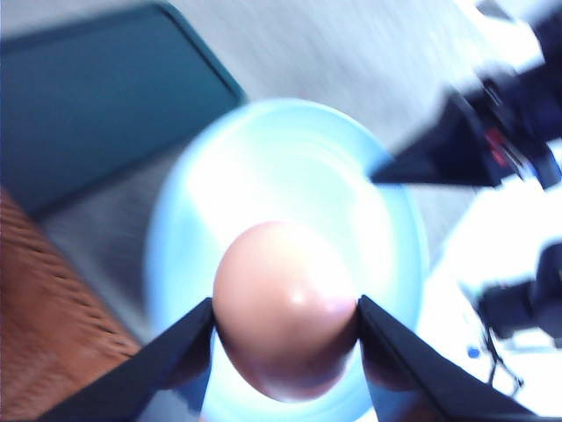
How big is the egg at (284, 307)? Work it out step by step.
Real span ~ 5.0 cm
Edge pixels: (284, 221), (284, 401)
Apparent span = 401 - 221 = 180 px
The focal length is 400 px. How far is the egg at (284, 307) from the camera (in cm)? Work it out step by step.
Distance = focal length * real span / apparent span = 400 * 5.0 / 180 = 11.1 cm
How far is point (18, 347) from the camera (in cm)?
26.4
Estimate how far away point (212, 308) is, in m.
0.117
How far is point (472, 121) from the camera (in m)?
0.255
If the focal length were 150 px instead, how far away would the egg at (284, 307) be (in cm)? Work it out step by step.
Distance = focal length * real span / apparent span = 150 * 5.0 / 180 = 4.2 cm
